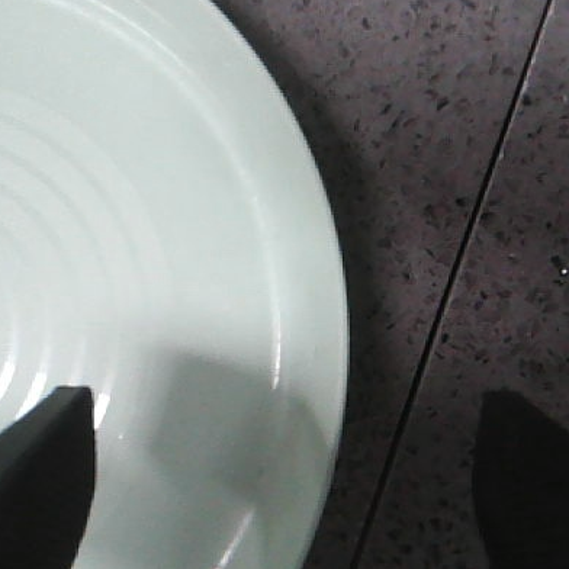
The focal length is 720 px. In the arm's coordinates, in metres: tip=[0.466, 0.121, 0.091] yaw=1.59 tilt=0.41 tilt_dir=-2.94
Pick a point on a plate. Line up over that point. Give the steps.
Plate: at (77, 196)
Going straight down, the gripper lands at: (292, 404)
Error right in the image ~ -0.049 m
Error up in the image ~ 0.044 m
Image right, in the arm's axes = (cos(yaw), sin(yaw)) = (cos(1.59), sin(1.59)) = (-0.019, 1.000)
Image up, in the arm's axes = (-sin(yaw), cos(yaw)) = (-1.000, -0.019)
Move = error right * image right + error up * image up = -0.049 * (-0.019, 1.000) + 0.044 * (-1.000, -0.019) = (-0.043, -0.050) m
New position = tip + move = (0.466, 0.121) + (-0.043, -0.050) = (0.423, 0.071) m
Distance to move = sqrt((-0.043)**2 + (-0.050)**2) = 0.066 m
Already lined up (within 0.02 m)? 0.066 >= 0.02, so no
